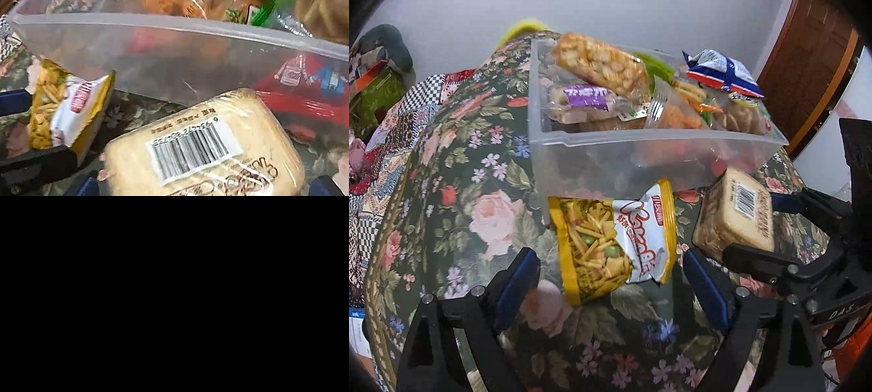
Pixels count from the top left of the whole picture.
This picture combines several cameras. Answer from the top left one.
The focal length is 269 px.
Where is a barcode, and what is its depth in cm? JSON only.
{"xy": [194, 152], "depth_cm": 9.1}
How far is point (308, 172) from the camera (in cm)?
11.2
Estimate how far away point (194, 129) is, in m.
0.10
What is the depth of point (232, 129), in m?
0.09
